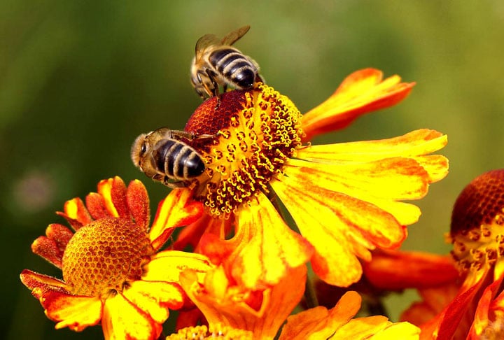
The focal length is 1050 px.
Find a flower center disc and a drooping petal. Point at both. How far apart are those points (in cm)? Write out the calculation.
Flower center disc: at (244, 145), depth ≈ 15.4 cm
Drooping petal: at (337, 227), depth ≈ 14.0 cm
Difference in the image plane ≈ 1.7 cm
Depth difference = 15.4 − 14.0 = 1.4 cm
Straight-line distance = √(difference in the image plane² + depth difference²) = √(1.7² + 1.4²) = 2.2 cm
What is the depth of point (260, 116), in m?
0.159
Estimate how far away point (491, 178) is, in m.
0.165
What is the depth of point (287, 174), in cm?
15.7
